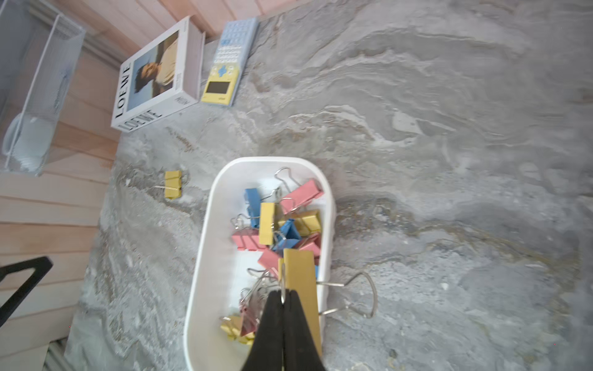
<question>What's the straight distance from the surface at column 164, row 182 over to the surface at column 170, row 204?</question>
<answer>approx. 2.1 inches</answer>
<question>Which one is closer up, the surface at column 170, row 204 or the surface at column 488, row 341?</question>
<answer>the surface at column 488, row 341</answer>
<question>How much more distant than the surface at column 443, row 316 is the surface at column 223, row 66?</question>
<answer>approx. 8.1 inches</answer>
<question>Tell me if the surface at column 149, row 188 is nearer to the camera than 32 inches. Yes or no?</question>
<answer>yes</answer>
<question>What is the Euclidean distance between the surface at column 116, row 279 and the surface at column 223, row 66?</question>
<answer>approx. 19.2 inches</answer>
